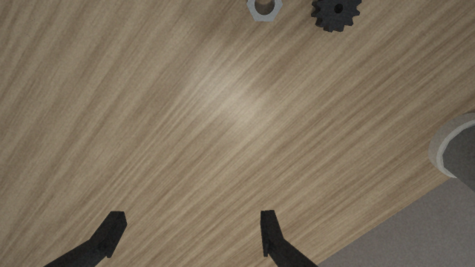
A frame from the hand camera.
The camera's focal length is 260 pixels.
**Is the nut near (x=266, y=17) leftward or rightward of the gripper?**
right

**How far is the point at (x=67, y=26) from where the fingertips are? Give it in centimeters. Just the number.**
27.8

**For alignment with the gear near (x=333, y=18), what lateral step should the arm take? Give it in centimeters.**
right 12.2

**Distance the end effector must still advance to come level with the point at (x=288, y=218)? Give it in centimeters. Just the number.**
21.1

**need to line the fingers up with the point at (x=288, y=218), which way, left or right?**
right

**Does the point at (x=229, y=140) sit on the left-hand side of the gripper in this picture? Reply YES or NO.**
NO

